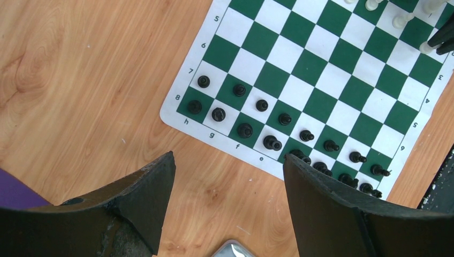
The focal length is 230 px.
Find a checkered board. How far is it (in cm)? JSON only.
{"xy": [319, 56], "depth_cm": 30.6}
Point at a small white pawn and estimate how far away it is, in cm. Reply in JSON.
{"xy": [401, 20], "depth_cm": 30.4}
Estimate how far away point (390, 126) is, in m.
0.319
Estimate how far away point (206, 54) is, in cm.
29.7
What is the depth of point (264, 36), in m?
0.300
